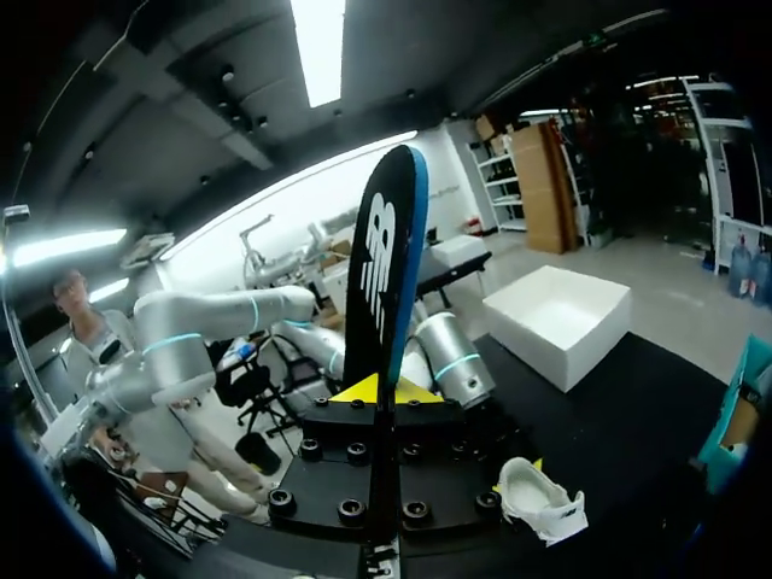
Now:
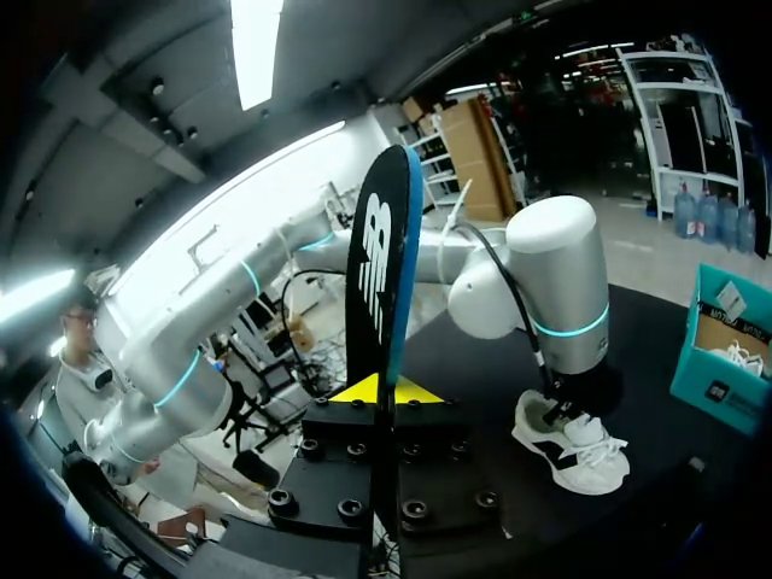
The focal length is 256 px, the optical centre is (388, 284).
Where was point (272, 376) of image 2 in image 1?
[298, 369]
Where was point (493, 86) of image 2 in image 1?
[565, 112]
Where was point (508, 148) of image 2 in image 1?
[575, 179]
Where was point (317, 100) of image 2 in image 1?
[391, 107]
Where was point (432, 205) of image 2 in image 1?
[495, 228]
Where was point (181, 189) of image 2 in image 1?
[248, 174]
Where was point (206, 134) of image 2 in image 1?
[276, 125]
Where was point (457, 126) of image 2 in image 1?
[527, 149]
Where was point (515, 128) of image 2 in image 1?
[583, 158]
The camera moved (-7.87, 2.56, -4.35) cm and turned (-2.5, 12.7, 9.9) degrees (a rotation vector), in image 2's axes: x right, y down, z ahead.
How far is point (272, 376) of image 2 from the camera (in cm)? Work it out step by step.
In image 1: (298, 369)
Lens distortion: too large to triangulate
Estimated depth ≈ 174.9 cm
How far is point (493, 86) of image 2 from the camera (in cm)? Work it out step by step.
In image 1: (565, 112)
Lens distortion: too large to triangulate
Estimated depth ≈ 243.5 cm
